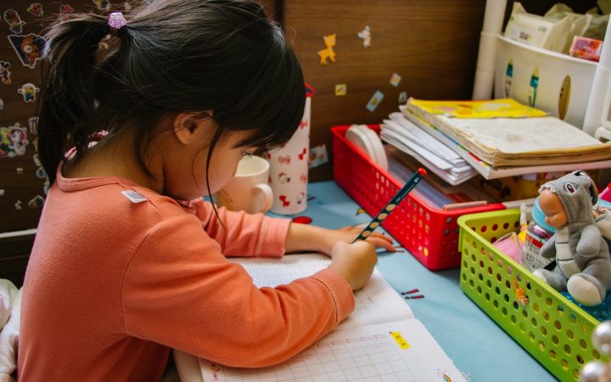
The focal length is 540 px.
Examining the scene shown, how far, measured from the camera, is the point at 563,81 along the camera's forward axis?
3.22 feet

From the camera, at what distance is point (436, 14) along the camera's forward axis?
114 centimetres

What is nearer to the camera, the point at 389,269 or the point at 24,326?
the point at 24,326

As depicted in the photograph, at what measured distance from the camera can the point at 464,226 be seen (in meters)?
0.78

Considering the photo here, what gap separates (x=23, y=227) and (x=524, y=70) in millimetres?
990

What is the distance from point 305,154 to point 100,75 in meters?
0.49

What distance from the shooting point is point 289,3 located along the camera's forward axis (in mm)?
1031

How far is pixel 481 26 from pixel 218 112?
2.73 feet

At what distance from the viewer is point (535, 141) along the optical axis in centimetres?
87

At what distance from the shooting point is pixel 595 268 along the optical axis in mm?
600

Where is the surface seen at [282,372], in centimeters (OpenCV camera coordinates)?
(-3, 20, 58)

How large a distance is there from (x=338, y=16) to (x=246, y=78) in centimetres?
58

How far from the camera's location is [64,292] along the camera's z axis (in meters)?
0.55

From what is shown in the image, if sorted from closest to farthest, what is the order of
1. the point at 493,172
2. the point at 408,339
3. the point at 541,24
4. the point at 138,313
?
the point at 138,313
the point at 408,339
the point at 493,172
the point at 541,24

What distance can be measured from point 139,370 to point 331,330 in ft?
0.76

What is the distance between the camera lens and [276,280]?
76 centimetres

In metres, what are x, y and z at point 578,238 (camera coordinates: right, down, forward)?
(0.31, 0.05, 0.62)

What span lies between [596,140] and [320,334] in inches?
22.7

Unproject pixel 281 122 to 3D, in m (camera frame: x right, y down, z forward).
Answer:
(-0.03, -0.08, 0.61)

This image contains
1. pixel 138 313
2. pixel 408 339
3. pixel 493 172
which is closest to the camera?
pixel 138 313

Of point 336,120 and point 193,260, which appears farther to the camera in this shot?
point 336,120

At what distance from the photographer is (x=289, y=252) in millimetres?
853

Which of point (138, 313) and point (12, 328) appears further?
point (12, 328)
